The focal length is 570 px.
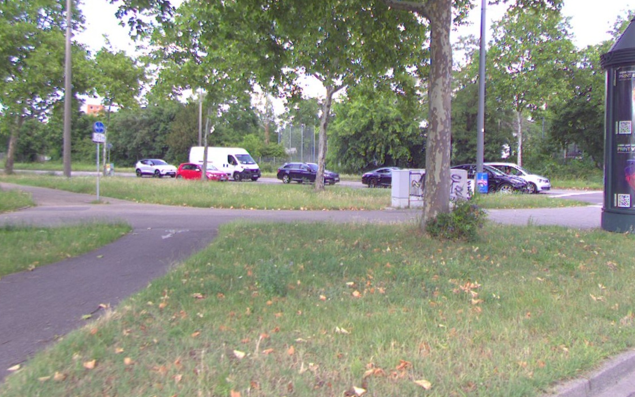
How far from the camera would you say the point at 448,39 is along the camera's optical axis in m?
9.95

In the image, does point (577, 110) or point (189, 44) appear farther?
point (577, 110)

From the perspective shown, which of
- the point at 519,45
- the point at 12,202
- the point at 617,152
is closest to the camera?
the point at 617,152

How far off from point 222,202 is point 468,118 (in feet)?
127

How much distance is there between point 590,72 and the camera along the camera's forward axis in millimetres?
44557

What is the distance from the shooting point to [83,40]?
4462 centimetres

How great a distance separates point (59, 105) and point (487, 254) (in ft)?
126

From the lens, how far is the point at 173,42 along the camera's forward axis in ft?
110

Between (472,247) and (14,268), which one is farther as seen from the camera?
(472,247)

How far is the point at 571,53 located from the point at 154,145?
56.5m

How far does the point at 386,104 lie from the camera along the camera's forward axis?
54.0 metres

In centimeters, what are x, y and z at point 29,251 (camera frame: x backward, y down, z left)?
(-826, 71, 410)

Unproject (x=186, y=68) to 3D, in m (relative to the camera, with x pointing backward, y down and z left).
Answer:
(-30.68, -6.76, 7.07)

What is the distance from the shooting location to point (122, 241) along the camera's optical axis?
33.7 feet

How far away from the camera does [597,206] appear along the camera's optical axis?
22001 millimetres

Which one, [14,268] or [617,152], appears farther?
[617,152]

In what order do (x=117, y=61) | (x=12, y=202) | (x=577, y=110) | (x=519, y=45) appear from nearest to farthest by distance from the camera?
(x=12, y=202) → (x=117, y=61) → (x=519, y=45) → (x=577, y=110)

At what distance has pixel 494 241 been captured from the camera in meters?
9.68

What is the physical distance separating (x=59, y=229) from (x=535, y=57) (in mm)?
40331

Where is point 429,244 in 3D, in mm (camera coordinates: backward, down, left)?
(-9291, 719, -1809)

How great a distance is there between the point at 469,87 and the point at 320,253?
4520 cm

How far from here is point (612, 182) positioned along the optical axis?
14.3 m

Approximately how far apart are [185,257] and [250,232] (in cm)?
349
